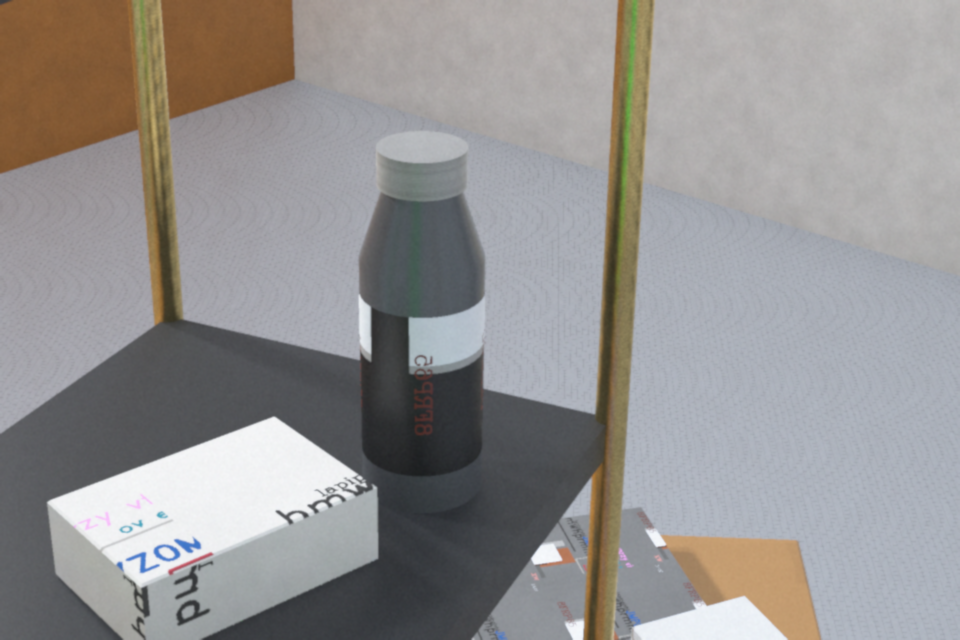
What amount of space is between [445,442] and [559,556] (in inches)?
16.57

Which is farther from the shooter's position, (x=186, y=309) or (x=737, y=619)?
(x=186, y=309)

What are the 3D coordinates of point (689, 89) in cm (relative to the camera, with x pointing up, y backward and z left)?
(48.0, -335.6, -43.6)

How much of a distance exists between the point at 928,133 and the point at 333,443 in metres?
2.631

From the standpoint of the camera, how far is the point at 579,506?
7.719ft

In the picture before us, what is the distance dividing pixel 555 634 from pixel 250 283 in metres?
2.196

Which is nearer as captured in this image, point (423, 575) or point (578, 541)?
point (423, 575)

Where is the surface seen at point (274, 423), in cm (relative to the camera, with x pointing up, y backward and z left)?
(-3.6, -55.7, 7.1)

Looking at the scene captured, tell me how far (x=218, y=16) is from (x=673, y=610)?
124.48 inches

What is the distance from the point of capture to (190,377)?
647 mm

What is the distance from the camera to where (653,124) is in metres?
3.445

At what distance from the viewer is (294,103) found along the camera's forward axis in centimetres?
395.0

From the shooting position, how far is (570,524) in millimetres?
986

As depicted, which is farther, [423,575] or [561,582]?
[561,582]

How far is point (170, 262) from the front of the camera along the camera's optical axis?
679 millimetres

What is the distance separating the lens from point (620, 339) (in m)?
0.601

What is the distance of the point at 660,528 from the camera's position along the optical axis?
2305 mm

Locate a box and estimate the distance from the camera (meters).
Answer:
(213, 533), 0.496 meters
